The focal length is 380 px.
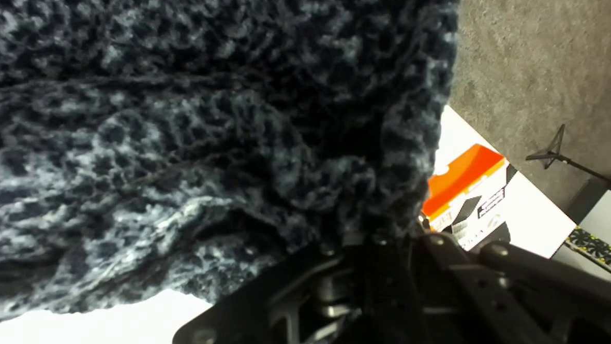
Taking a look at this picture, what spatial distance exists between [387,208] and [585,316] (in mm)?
63

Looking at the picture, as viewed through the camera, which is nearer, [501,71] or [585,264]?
[501,71]

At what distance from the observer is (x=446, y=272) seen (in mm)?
102

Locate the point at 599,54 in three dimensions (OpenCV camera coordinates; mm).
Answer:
(1736, -692, 2208)

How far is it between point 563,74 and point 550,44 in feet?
0.938

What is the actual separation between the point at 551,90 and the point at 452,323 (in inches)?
98.60

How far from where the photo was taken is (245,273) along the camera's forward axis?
0.168 m

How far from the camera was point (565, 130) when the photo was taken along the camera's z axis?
240.6 cm

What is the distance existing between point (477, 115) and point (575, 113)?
3.149ft

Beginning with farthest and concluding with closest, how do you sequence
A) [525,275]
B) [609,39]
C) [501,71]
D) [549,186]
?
[549,186] > [609,39] > [501,71] > [525,275]

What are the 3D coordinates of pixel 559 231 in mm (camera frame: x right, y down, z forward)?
(669, 158, 984)

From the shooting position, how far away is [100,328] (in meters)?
0.441

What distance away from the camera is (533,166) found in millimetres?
2360

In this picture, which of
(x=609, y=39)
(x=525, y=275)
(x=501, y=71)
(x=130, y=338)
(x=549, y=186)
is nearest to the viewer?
(x=525, y=275)

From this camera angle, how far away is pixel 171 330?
1.626ft

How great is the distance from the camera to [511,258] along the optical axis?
11.4 centimetres

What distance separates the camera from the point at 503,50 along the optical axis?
1786mm

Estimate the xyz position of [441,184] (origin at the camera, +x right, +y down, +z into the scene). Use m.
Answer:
(0.213, 0.019, 0.590)

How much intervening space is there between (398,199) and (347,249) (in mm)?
26

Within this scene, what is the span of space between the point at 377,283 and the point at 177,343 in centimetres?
4.9

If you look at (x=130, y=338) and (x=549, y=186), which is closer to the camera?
(x=130, y=338)

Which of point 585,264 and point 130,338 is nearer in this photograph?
point 130,338

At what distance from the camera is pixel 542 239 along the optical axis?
941mm
